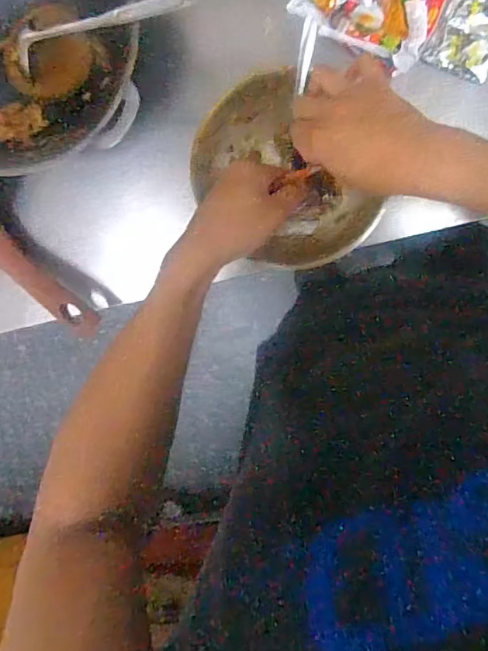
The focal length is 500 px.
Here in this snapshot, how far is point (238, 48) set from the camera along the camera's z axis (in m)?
0.591

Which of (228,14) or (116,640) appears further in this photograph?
(228,14)

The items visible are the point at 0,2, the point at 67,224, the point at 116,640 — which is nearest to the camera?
the point at 116,640

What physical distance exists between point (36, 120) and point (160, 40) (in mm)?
179

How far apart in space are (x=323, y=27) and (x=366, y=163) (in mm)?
196

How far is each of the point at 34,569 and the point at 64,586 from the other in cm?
2.2

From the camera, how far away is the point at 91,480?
373 mm

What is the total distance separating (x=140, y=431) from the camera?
0.394 metres

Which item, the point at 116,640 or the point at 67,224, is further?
the point at 67,224

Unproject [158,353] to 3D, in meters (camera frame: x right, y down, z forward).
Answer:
(-0.062, 0.016, 0.394)

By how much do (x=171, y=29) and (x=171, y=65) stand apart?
0.044 metres

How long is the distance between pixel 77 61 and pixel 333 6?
295mm

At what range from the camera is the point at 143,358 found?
1.278 ft

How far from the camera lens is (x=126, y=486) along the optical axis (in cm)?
38.8

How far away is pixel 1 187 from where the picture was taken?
24.10 inches

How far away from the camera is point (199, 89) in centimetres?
62.1

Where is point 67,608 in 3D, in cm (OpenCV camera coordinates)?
(-10.5, 16.6, 35.6)

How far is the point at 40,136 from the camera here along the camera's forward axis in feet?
1.850

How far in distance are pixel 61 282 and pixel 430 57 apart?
1.588 feet

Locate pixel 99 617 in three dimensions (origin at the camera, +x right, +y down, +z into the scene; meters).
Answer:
(-0.087, 0.175, 0.363)

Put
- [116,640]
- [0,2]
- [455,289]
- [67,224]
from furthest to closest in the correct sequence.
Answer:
[67,224]
[0,2]
[455,289]
[116,640]

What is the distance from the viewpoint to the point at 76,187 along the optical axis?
64.4 centimetres
